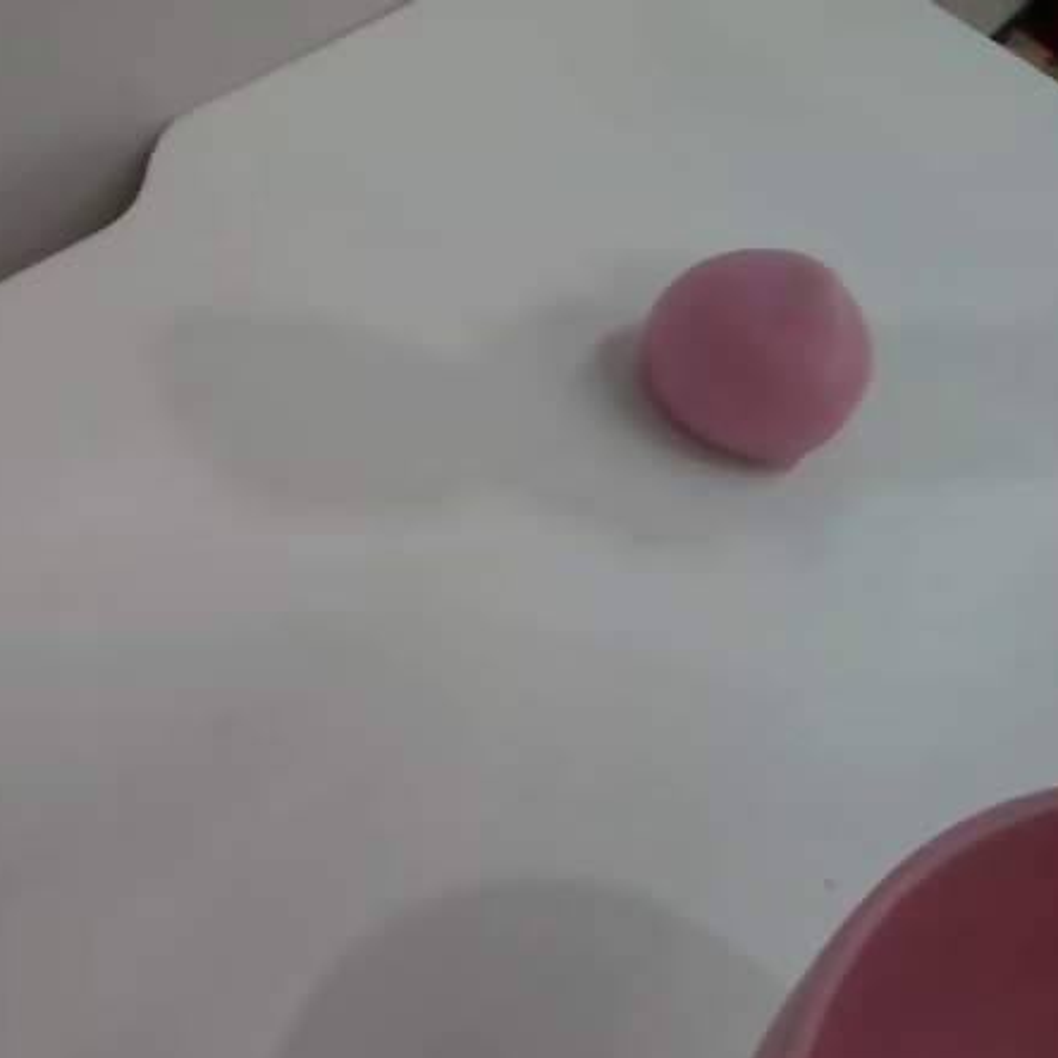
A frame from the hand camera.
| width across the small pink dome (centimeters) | 6.5 |
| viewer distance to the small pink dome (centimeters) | 41.5 |
